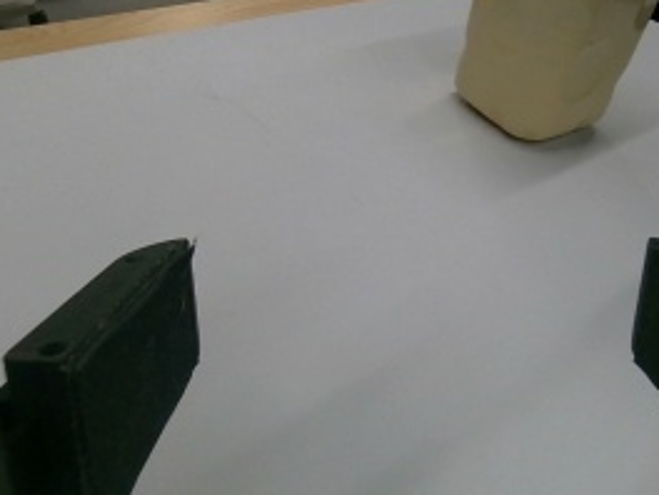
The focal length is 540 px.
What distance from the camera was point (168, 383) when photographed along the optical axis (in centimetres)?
8.7

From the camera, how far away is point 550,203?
0.284m

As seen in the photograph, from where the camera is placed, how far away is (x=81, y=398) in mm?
64

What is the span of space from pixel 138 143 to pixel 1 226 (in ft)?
0.264

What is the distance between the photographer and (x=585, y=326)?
0.226 metres

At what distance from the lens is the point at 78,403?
0.064m

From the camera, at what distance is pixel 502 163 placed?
0.307m

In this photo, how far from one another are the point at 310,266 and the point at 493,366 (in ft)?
0.284

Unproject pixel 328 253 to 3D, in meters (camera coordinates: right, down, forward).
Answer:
(0.000, 0.003, 0.245)

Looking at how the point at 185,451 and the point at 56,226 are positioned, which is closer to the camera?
the point at 185,451

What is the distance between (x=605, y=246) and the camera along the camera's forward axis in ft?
0.863

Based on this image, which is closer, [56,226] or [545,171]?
[56,226]

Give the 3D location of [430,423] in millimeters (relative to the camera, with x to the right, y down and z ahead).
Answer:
(36, 62, 189)

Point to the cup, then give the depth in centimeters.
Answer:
[560,41], 27.1 centimeters

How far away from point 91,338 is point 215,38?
36.4 centimetres

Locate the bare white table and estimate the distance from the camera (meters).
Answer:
(330, 186), 0.280 meters

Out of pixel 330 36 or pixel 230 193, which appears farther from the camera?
pixel 330 36

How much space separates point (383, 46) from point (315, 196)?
191 millimetres

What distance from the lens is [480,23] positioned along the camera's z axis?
308 mm
